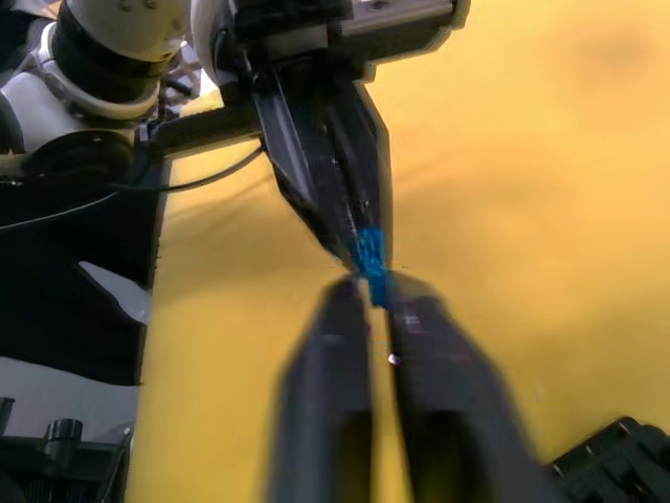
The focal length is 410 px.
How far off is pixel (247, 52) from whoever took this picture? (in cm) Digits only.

11.8

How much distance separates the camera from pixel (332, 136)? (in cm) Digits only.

11.7

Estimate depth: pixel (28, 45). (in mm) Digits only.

257

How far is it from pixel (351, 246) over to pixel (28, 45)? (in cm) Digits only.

28.5

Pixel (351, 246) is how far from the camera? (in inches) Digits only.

3.9

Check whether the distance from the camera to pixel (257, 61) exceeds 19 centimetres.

No

